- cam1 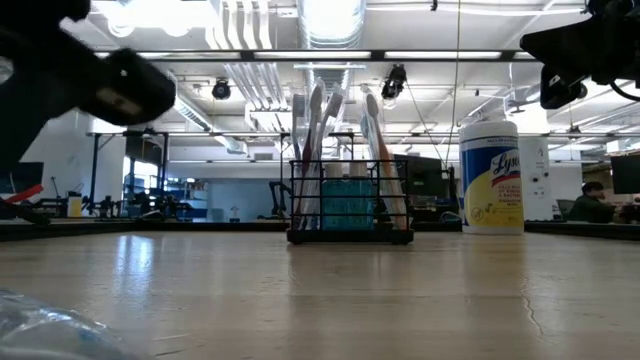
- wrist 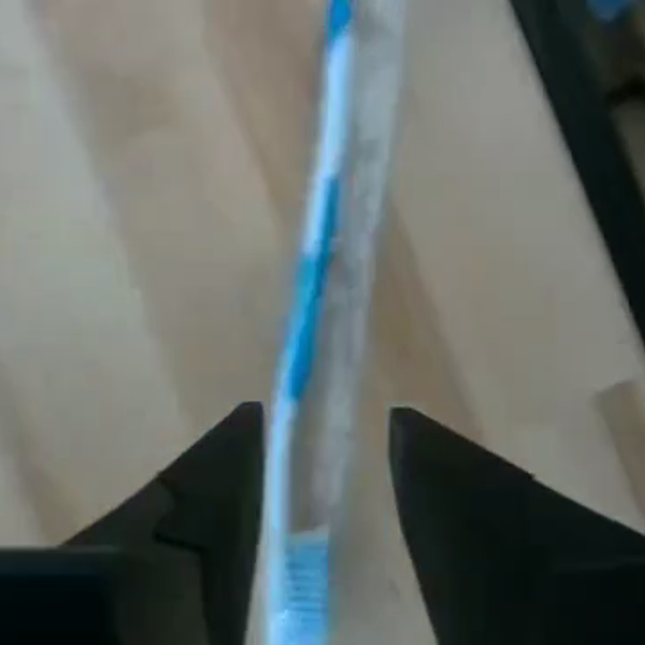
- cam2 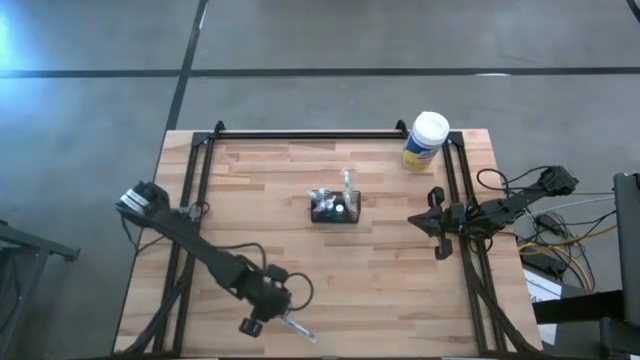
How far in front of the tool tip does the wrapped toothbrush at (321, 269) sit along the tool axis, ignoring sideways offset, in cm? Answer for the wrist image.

Around 10.3 cm forward.

